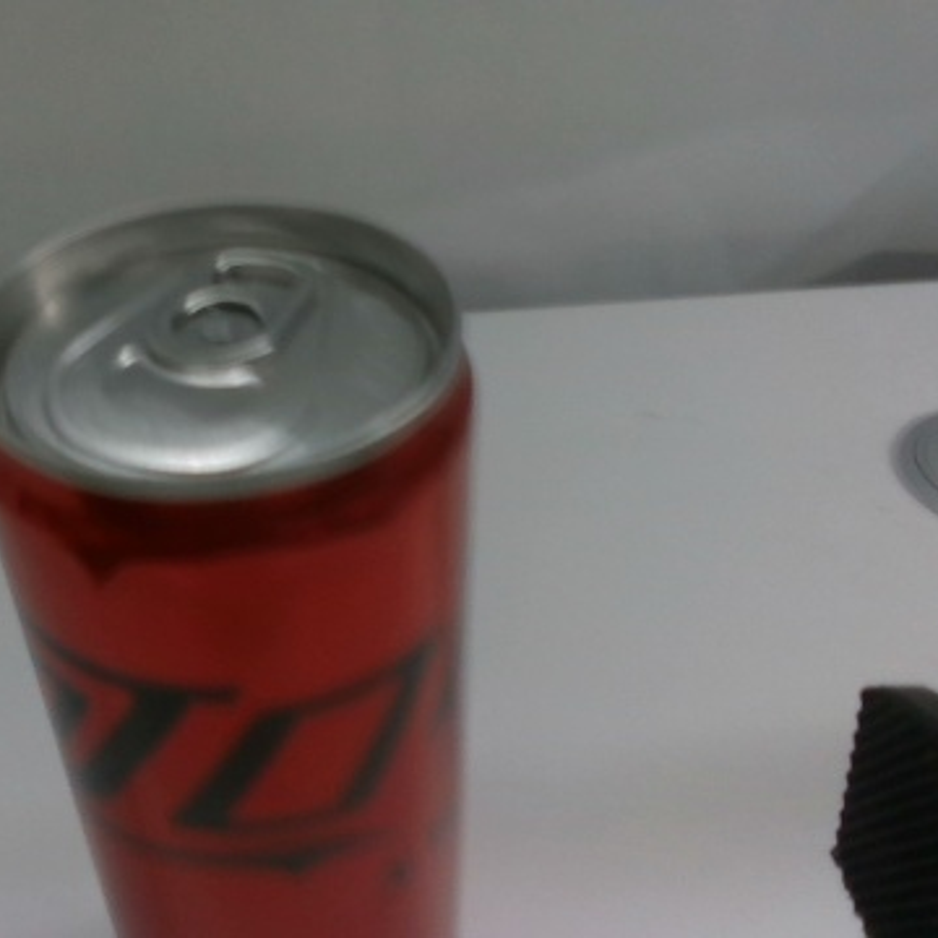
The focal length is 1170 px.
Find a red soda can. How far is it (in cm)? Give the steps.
Position in the image: (222, 386)
Endpoints: (6, 571), (462, 571)
Size in the image = 462 - 6 = 456 px
True size ≈ 6.1 cm
Distance = focal length * true size / size in the image = 1170 * 6.1 / 456 = 15.7 cm
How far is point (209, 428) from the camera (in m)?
0.150
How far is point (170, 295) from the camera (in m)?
0.165
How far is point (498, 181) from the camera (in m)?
0.386
